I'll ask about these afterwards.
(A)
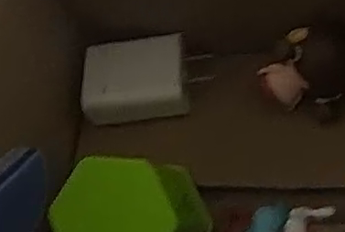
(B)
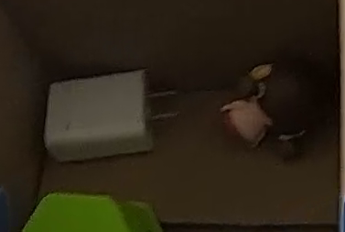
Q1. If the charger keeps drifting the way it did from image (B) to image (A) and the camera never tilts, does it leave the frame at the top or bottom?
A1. top

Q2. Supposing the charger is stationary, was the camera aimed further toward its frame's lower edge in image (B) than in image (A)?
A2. no

